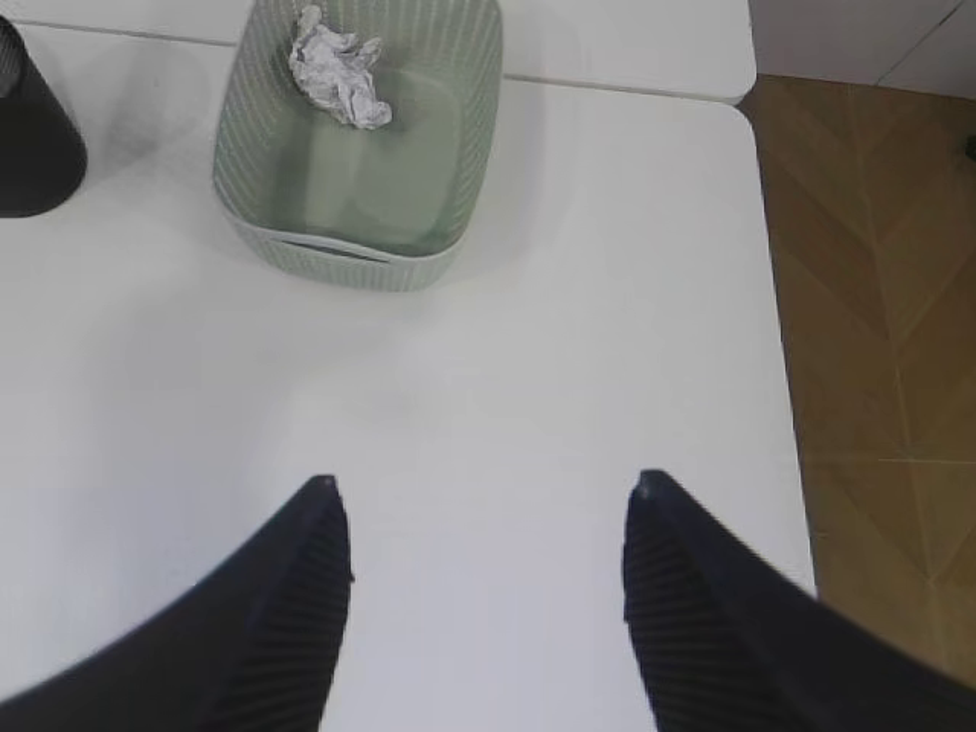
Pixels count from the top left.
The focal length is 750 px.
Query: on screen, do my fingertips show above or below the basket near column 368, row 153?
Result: below
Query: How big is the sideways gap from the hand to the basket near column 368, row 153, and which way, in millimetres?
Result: 74 mm to the left
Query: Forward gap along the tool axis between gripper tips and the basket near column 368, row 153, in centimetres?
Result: 44.3 cm
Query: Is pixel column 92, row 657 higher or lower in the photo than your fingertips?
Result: lower
